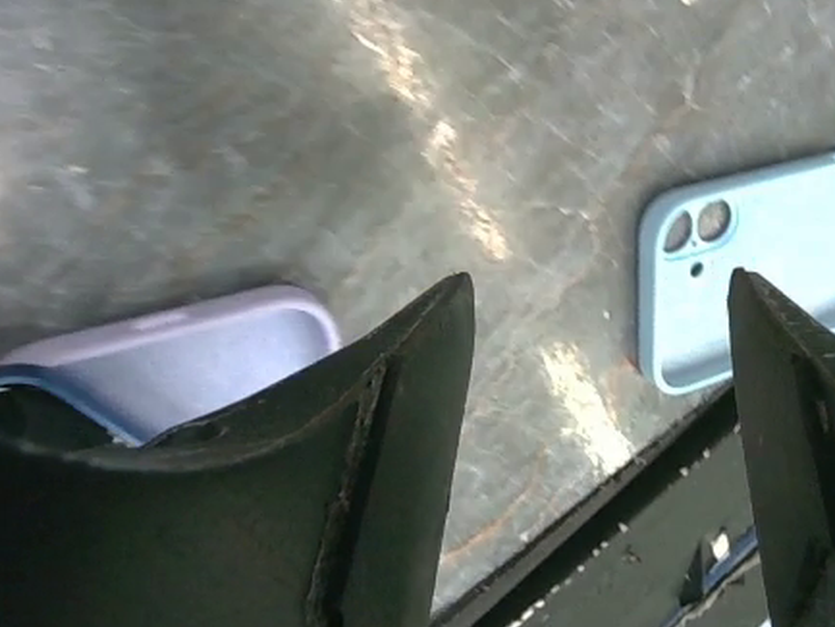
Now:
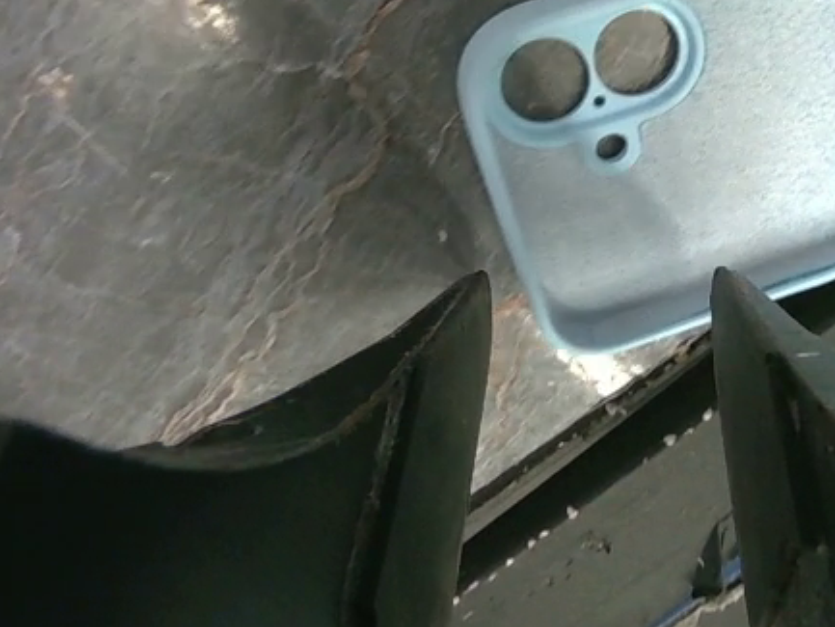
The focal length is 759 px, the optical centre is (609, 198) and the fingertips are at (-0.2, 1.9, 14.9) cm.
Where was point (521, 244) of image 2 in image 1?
[650, 321]
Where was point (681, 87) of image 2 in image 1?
[728, 241]
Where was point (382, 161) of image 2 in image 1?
[591, 267]
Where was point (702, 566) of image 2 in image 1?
[688, 580]
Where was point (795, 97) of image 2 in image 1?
[775, 250]
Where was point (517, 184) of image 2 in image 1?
[656, 285]
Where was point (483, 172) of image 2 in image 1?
[639, 277]
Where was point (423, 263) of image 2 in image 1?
[593, 330]
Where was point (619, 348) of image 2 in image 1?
[693, 387]
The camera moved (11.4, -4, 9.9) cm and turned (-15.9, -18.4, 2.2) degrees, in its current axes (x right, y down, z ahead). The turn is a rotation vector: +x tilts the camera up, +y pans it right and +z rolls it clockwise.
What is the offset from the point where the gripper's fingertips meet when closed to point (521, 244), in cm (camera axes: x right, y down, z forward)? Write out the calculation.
Same point in image 1: (650, 321)
Lens distortion: small
With the camera's turn undone = (650, 321) rotated by (15.9, 18.4, -2.2) degrees = (909, 102)
Disparity in x = 909 − 521 = 388 px
Pixels from centre = 909 − 609 = 300 px
Depth = (focal length × move right − pixels from centre × move ahead) / disparity = (759 × 11.4 − 300 × 9.9) / 388 = (8652.6 − 2970) / 388 = 5682.6 / 388 = 14.6 cm
Right of the camera = (x − centre x) × depth / focal length = (521 − 609) × 14.6 / 759 = -1.7 cm
Down from the camera = (y − centre y) × depth / focal length = (244 − 198) × 14.6 / 759 = 0.9 cm
From the fingertips = (right, down, depth) − fingertips = (-1.7, 0.9, 14.6) − (-0.2, 1.9, 14.9) = (-1.5, -1.0, -0.3) cm
Would closing now pinch that exact spot? maybe
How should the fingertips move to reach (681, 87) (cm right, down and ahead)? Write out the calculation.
Same point in image 1: (728, 241)
Lens distortion: small
With the camera's turn undone = (728, 241) rotated by (15.9, 18.4, -2.2) degrees = (1007, 8)
Disparity in x = 1007 − 681 = 326 px
Pixels from centre = 1007 − 609 = 398 px
Depth = (focal length × move right − pixels from centre × move ahead) / disparity = (759 × 11.4 − 398 × 9.9) / 326 = (8652.6 − 3940.2) / 326 = 4712.4 / 326 = 14.5 cm
Right of the camera = (x − centre x) × depth / focal length = (681 − 609) × 14.5 / 759 = 1.4 cm
Down from the camera = (y − centre y) × depth / focal length = (87 − 198) × 14.5 / 759 = -2.1 cm
From the fingertips = (right, down, depth) − fingertips = (1.4, -2.1, 14.5) − (-0.2, 1.9, 14.9) = (1.6, -4.0, -0.4) cm
Would closing now pinch that exact spot? no
